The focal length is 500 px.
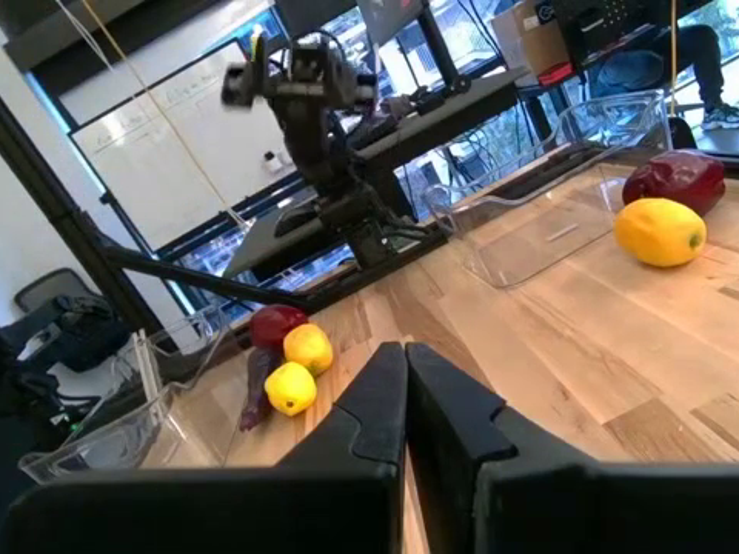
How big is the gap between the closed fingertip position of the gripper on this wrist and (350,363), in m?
0.463

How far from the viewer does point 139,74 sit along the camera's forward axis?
316.3cm

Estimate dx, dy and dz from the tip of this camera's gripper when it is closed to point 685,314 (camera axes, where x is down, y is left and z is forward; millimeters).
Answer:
(9, -223, 257)

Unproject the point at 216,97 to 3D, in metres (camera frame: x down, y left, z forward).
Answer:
(-1.104, 0.944, 3.054)

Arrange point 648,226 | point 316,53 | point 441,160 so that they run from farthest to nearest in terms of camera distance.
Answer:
point 441,160 > point 316,53 > point 648,226

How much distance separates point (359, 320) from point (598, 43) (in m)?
2.032

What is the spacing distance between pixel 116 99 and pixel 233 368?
315.2 cm

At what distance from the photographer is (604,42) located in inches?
82.92

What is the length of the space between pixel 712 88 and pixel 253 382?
3086 millimetres

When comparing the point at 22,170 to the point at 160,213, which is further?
the point at 160,213

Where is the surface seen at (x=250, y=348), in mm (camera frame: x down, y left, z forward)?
(111, 185, 772)

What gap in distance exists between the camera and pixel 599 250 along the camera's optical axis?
0.513 m

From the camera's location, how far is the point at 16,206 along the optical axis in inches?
118.84

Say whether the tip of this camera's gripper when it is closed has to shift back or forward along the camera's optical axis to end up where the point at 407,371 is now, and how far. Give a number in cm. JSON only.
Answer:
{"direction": "back", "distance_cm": 1.9}

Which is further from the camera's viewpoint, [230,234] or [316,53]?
[230,234]

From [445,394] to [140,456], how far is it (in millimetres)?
653

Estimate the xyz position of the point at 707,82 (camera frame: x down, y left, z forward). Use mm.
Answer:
(-1043, -1807, 2670)

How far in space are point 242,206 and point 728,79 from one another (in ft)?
10.166

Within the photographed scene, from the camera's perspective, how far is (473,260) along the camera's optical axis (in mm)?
649

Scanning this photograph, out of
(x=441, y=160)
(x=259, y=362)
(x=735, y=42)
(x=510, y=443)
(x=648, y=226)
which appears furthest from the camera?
(x=735, y=42)

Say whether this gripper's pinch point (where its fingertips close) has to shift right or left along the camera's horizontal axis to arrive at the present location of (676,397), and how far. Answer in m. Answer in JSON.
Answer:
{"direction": "right", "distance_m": 0.179}

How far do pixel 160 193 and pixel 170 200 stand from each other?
0.074m

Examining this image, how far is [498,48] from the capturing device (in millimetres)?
2346

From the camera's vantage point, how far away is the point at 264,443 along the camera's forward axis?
1.645ft

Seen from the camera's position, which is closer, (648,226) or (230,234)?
(648,226)

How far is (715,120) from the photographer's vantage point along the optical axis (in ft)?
8.947

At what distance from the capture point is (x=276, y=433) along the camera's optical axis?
20.01 inches
